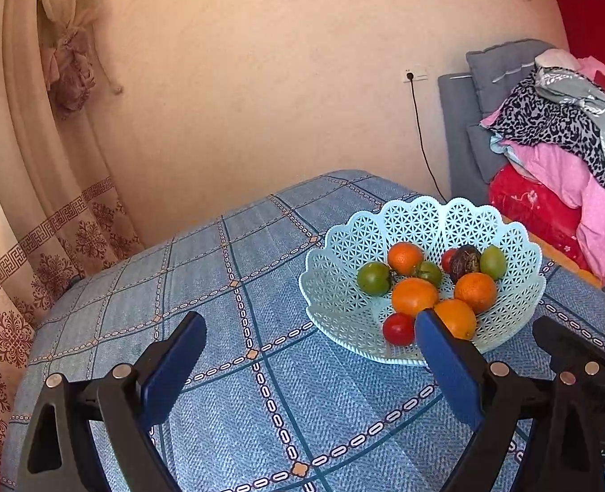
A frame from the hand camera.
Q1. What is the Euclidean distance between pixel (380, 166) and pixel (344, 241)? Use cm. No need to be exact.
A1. 118 cm.

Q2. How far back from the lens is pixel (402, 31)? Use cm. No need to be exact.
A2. 104 cm.

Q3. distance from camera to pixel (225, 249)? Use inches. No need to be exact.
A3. 18 in.

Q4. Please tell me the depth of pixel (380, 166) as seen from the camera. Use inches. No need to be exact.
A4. 53 in.

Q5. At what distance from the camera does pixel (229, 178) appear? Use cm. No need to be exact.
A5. 117 cm.

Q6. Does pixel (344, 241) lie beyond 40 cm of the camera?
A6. No.

